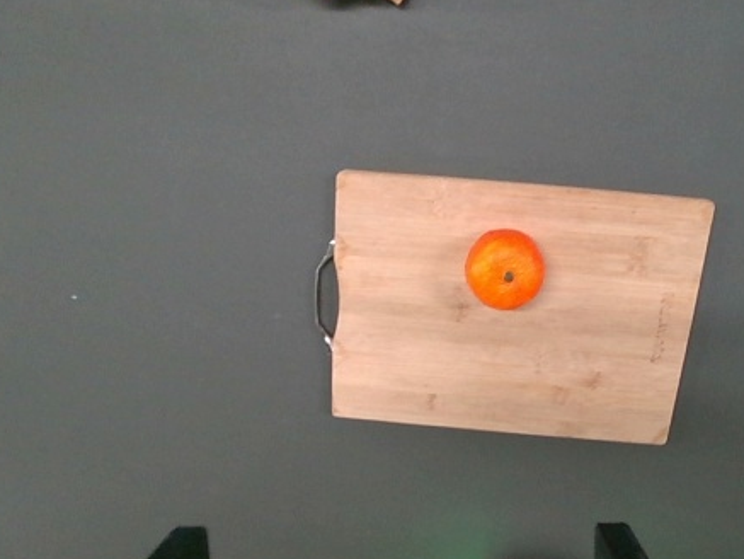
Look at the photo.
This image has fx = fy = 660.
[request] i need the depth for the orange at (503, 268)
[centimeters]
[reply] 53.7 cm
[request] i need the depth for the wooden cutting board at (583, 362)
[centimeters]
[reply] 61.8 cm
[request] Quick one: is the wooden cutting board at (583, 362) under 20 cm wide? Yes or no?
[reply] no
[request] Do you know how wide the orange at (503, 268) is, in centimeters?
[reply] 6.5 cm
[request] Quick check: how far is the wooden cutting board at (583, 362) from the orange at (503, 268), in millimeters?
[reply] 141 mm
